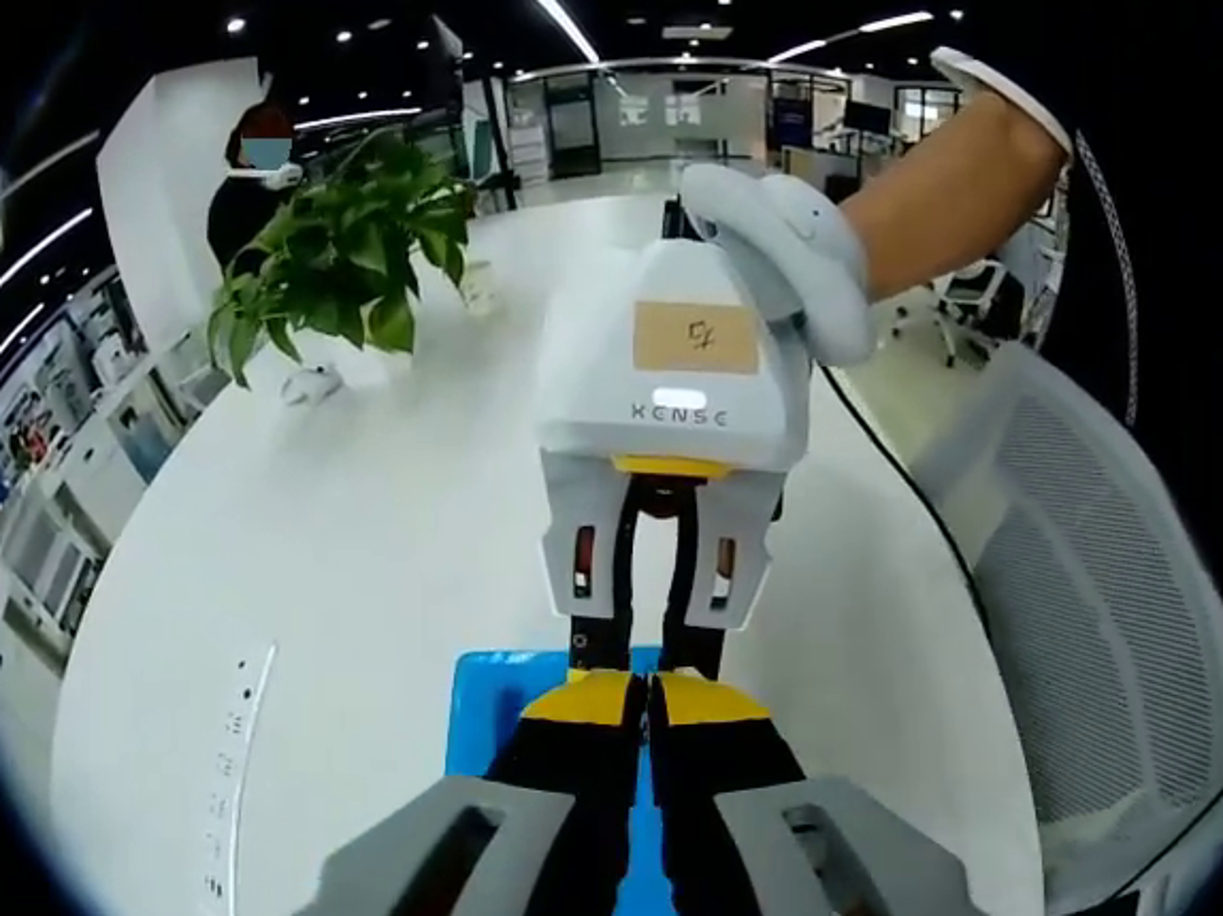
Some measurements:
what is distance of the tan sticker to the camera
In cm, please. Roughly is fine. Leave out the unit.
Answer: 9
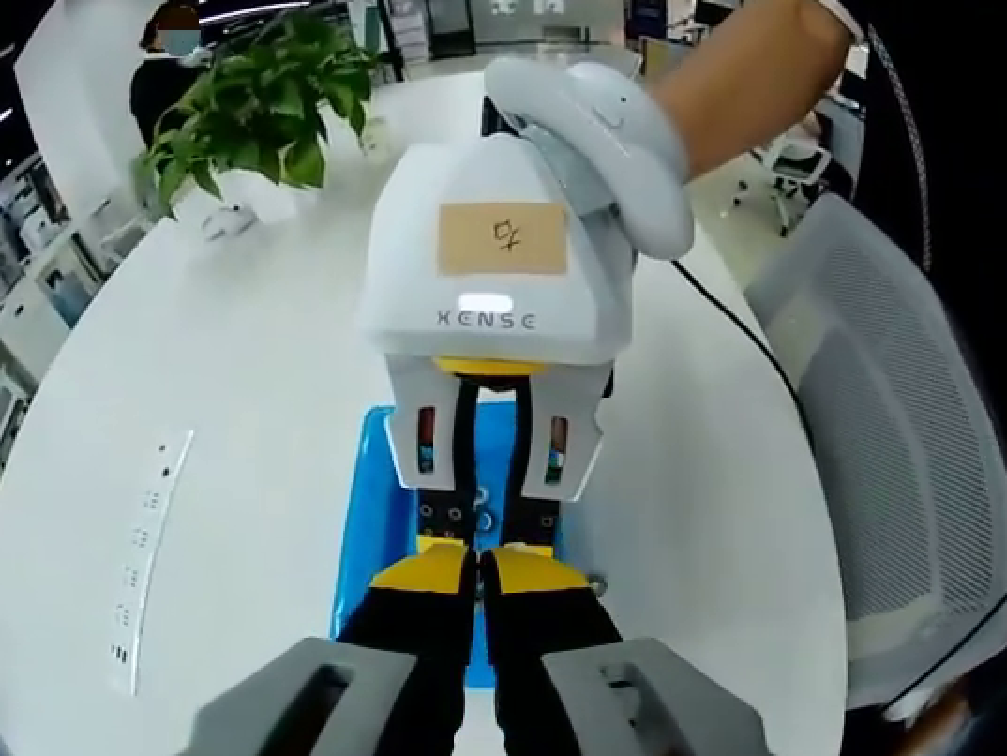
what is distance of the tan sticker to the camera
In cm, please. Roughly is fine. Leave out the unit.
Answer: 7
